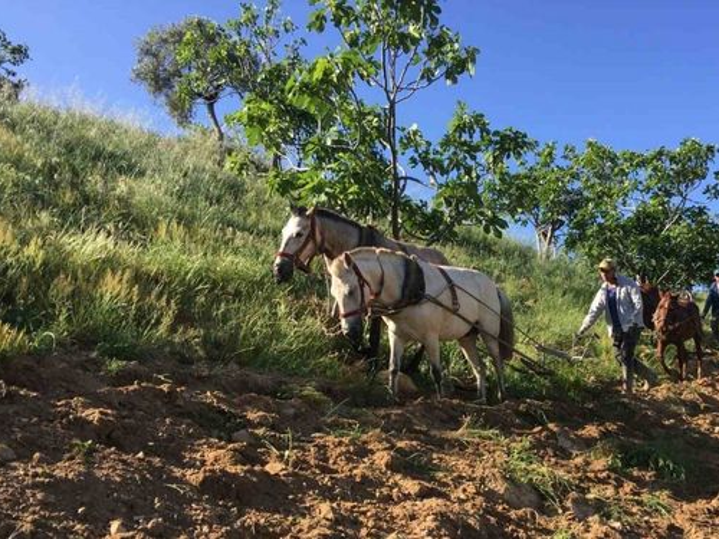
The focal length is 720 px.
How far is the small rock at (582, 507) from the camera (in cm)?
484.2
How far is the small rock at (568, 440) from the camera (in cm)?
631.2
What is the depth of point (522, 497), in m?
4.809
